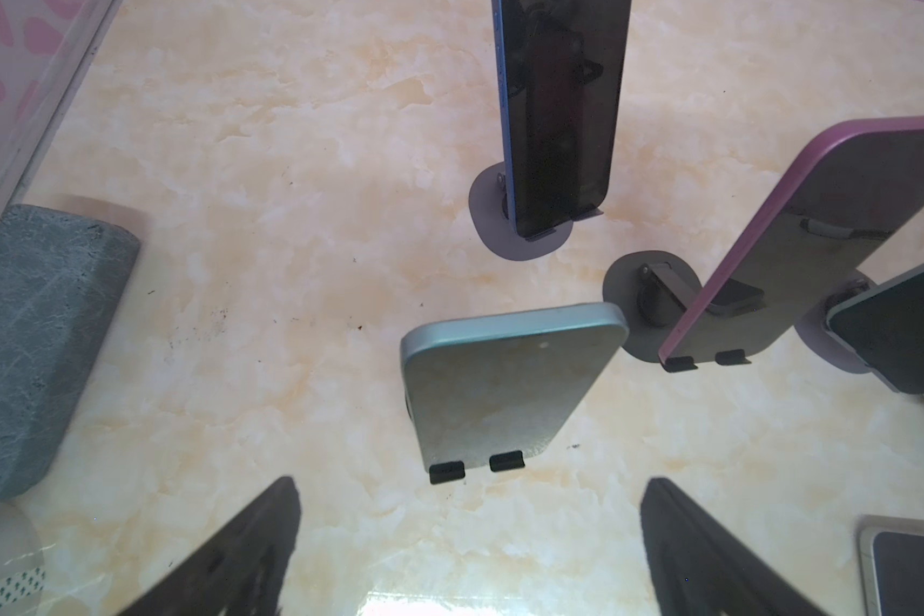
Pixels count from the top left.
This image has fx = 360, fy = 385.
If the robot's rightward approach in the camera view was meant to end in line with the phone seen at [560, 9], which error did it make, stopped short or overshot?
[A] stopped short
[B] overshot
A
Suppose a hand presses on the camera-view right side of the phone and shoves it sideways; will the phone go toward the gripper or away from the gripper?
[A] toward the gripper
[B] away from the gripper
A
